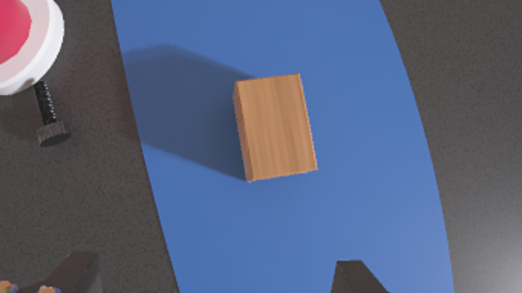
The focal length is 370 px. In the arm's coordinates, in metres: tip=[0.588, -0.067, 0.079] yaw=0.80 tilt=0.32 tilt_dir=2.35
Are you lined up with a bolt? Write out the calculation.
Bolt: pixel (51, 129)
Going straight down, the gripper lands at: (216, 238)
Gap right in the picture: about -0.111 m
Gap up in the picture: about 0.067 m
Picture right, in the arm's axes = (cos(yaw), sin(yaw)) = (cos(0.80), sin(0.80)) = (0.697, 0.717)
Picture up, in the arm's axes = (-sin(yaw), cos(yaw)) = (-0.717, 0.697)
Move = gap right * picture right + gap up * picture up = -0.111 * (0.697, 0.717) + 0.067 * (-0.717, 0.697) = (-0.125, -0.033) m
Goal = tip + move = (0.588, -0.067) + (-0.125, -0.033) = (0.463, -0.100) m
Distance to move = sqrt((-0.125)^2 + (-0.033)^2) = 0.129 m
Lined up (within 0.02 m)? 0.129 >= 0.02, so no
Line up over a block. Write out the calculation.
Block: pixel (273, 126)
Going straight down, the gripper lands at: (216, 238)
Gap right in the picture: about 0.030 m
Gap up in the picture: about 0.070 m
Picture right, in the arm's axes = (cos(yaw), sin(yaw)) = (cos(0.80), sin(0.80)) = (0.697, 0.717)
Picture up, in the arm's axes = (-sin(yaw), cos(yaw)) = (-0.717, 0.697)
Move = gap right * picture right + gap up * picture up = 0.030 * (0.697, 0.717) + 0.070 * (-0.717, 0.697) = (-0.029, 0.070) m
Goal = tip + move = (0.588, -0.067) + (-0.029, 0.070) = (0.559, 0.003) m
Distance to move = sqrt((-0.029)^2 + 0.070^2) = 0.076 m
Lined up before the move (within 0.02 m)? 0.076 >= 0.02, so no
